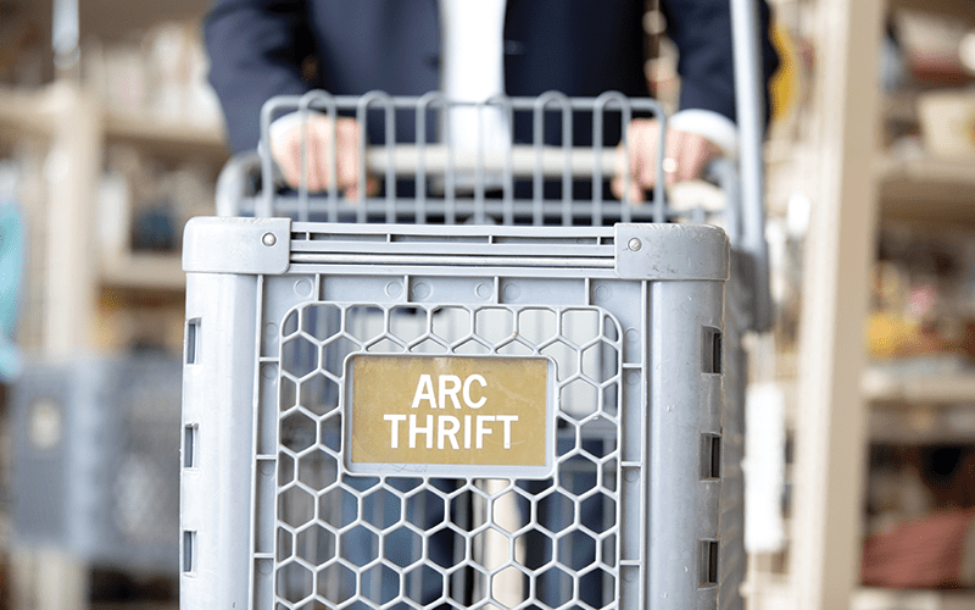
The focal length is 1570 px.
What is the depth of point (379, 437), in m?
1.194
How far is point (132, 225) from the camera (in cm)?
358.4
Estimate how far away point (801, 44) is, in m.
2.522
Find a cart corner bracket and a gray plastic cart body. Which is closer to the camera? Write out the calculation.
Cart corner bracket: pixel (672, 251), depth ≈ 118.8 cm
Gray plastic cart body: pixel (99, 461), depth ≈ 262.3 cm
Compare the depths: 118.8 < 262.3
Answer: cart corner bracket
